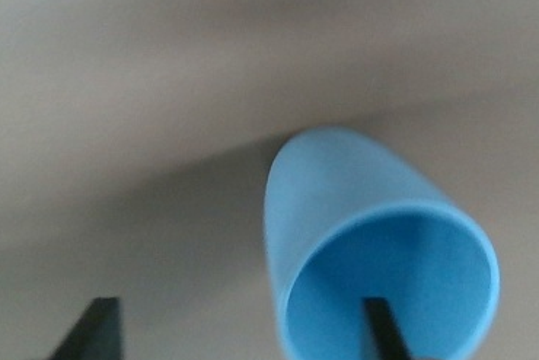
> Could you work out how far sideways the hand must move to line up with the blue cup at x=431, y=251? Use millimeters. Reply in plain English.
Measured sideways from the fingers, the position of the blue cup at x=431, y=251 is 77 millimeters to the right.
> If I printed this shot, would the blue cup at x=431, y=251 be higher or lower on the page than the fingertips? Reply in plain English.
In the shot, the blue cup at x=431, y=251 appears higher than the fingertips.
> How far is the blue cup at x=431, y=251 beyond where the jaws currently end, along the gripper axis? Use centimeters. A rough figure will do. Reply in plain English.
In the gripper's forward direction, the gap from the tips to the blue cup at x=431, y=251 measures 8 centimeters.
